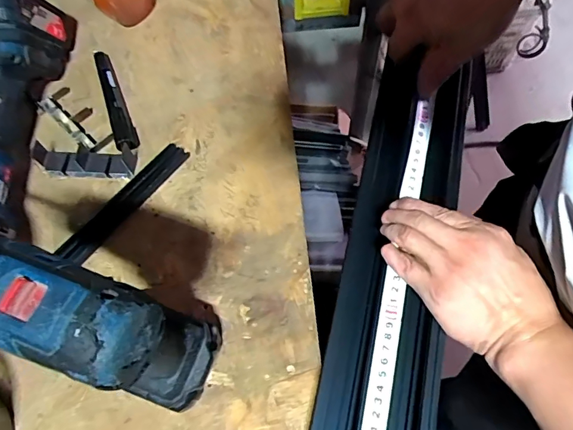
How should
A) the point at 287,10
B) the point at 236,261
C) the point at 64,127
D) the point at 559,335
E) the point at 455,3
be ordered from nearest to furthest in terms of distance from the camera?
the point at 559,335 → the point at 455,3 → the point at 236,261 → the point at 64,127 → the point at 287,10

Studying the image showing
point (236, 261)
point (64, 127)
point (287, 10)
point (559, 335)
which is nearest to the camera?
point (559, 335)

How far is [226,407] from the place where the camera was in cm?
36.7

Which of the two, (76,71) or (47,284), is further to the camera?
(76,71)

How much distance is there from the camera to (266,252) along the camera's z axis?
1.378 ft

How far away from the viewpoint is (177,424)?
365 mm

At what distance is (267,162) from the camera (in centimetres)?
46.1

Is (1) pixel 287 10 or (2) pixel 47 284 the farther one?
(1) pixel 287 10

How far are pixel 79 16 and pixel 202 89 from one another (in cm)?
21.4

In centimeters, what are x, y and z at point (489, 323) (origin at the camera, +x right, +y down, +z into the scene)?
(15.4, 8.2, 33.6)

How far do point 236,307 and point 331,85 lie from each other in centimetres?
135.5

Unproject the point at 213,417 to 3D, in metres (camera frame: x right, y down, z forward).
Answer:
(-0.060, 0.167, 0.364)

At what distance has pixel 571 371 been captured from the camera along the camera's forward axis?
296mm

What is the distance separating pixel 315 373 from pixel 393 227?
0.14m

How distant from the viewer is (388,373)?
0.34 meters

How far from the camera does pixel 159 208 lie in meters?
0.45

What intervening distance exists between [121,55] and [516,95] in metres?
1.78

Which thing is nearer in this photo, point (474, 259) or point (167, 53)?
point (474, 259)

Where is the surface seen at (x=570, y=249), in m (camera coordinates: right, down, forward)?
(0.195, 0.024, 0.302)

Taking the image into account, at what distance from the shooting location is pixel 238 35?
21.26 inches

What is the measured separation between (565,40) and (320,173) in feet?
4.81

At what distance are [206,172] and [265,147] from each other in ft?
0.22

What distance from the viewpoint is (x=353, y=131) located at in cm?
101.9
